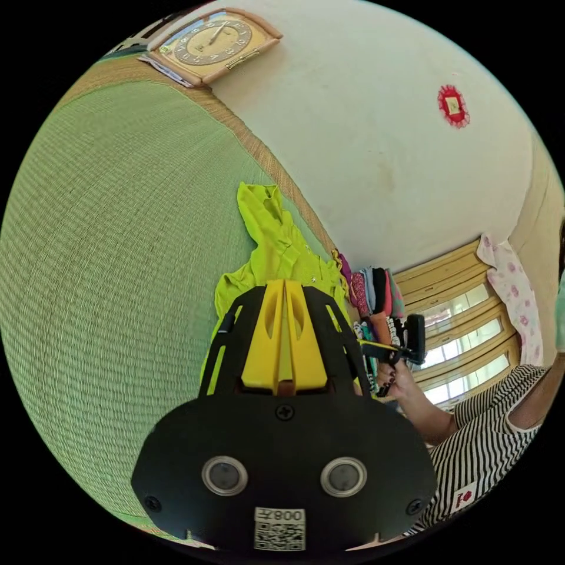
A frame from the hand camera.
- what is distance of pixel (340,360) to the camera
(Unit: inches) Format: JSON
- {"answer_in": 2.7}
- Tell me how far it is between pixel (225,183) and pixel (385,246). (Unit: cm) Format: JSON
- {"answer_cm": 156.5}
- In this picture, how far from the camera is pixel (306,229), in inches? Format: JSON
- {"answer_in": 29.0}
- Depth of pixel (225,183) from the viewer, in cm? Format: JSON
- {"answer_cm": 32.2}
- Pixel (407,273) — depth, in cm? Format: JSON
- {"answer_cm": 169.5}
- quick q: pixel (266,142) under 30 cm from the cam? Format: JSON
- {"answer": false}
